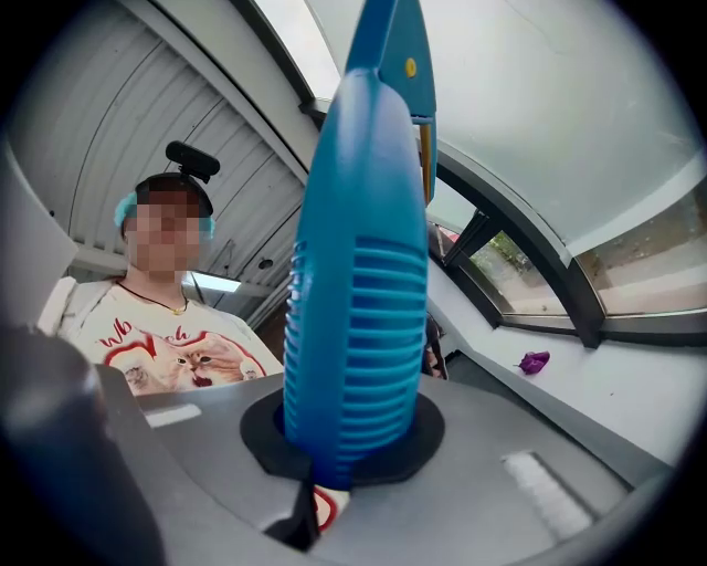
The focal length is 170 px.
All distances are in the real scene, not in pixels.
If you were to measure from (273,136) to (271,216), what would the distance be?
0.997 meters

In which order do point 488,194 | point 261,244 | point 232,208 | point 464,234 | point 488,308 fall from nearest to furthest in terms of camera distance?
point 488,194 → point 464,234 → point 488,308 → point 232,208 → point 261,244

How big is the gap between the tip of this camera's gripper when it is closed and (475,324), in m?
1.510

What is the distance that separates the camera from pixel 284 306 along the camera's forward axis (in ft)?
9.826

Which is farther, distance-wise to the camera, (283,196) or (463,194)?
(283,196)

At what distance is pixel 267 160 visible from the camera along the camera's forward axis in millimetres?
1408

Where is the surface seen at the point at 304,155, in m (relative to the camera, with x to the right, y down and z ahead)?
(-0.421, -1.131, 1.363)

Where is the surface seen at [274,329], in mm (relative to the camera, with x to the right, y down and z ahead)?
(-1407, 1025, 2948)

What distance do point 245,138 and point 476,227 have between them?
1861mm

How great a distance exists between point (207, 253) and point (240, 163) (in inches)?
44.44

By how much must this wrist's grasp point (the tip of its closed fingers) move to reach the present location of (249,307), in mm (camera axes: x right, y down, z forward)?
(-1881, 557, 2781)

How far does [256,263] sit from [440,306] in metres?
2.451

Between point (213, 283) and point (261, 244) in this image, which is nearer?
point (213, 283)

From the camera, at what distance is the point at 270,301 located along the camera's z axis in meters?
2.683

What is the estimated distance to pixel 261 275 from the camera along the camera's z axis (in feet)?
8.650

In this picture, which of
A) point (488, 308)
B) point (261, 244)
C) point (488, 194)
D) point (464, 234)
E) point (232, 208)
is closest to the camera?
point (488, 194)

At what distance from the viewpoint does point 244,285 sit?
2410mm

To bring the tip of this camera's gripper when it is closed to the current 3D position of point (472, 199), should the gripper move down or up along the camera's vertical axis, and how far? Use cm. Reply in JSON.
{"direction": "up", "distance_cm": 34.2}

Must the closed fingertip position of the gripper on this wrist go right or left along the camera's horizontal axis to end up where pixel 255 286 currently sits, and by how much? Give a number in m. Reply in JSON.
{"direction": "left", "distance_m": 1.587}

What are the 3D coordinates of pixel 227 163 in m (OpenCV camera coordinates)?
(-1.109, -1.023, 1.161)

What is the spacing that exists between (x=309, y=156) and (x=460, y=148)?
4.511 feet

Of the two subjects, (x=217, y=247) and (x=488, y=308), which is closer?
(x=488, y=308)

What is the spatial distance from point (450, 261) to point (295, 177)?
1.834 metres

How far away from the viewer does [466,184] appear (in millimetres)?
499

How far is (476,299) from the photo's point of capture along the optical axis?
1178 mm

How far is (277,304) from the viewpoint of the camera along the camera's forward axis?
2.924 metres

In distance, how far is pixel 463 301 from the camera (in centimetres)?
122.4
